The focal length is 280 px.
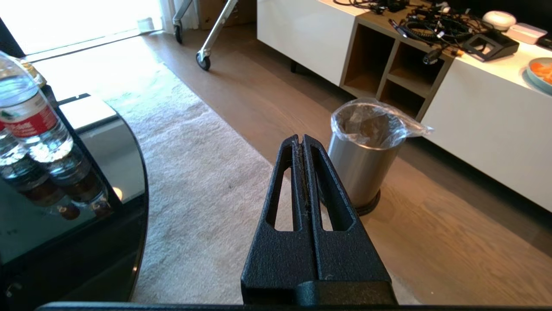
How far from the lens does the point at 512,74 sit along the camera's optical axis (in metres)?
0.772

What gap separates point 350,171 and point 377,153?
10.7 cm

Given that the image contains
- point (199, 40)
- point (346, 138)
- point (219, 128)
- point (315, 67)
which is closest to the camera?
point (346, 138)

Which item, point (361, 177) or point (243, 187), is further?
point (243, 187)

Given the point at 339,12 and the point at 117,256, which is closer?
the point at 117,256

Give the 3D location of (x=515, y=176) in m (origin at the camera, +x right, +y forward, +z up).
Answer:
(0.739, 0.859, -0.045)

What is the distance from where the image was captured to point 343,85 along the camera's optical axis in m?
1.242

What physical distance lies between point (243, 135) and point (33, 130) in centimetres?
79.6

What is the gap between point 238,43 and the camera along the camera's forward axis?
1.761m

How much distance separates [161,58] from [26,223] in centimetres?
140.8

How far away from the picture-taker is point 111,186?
43.2 centimetres

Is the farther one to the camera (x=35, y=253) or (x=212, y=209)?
(x=212, y=209)

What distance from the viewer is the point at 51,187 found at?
0.423m

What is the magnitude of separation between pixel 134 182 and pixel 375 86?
1.080 m

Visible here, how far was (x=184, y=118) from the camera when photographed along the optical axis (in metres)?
1.239

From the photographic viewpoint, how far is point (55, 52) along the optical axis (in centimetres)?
158.3

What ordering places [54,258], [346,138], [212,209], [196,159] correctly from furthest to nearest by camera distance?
[196,159], [212,209], [346,138], [54,258]

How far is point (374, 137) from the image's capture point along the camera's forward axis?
2.760ft

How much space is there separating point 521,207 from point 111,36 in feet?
7.332

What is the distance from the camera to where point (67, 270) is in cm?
34.4

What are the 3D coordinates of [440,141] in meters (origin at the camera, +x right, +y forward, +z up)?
(0.589, 1.005, 0.070)

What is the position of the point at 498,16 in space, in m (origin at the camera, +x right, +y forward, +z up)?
(0.765, 0.958, 0.495)

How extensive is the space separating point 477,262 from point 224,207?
799 millimetres
